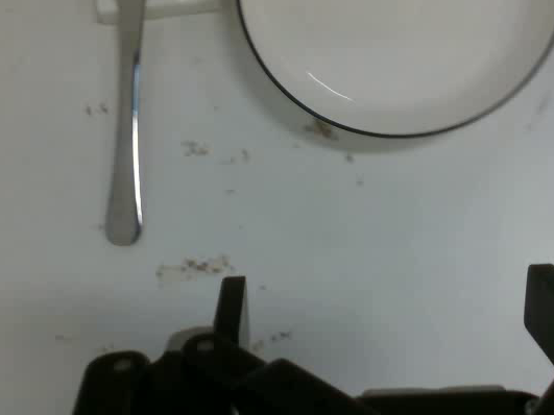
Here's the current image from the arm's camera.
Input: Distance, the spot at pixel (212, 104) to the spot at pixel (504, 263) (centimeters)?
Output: About 19.3 cm.
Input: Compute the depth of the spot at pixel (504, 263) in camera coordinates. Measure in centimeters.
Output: About 35.6 cm.
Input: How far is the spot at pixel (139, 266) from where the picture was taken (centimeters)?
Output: About 37.4 cm.
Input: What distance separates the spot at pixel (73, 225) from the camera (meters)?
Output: About 0.381 m.
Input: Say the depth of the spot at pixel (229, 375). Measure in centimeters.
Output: About 12.2 cm.
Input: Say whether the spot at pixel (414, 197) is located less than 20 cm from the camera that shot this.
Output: No.
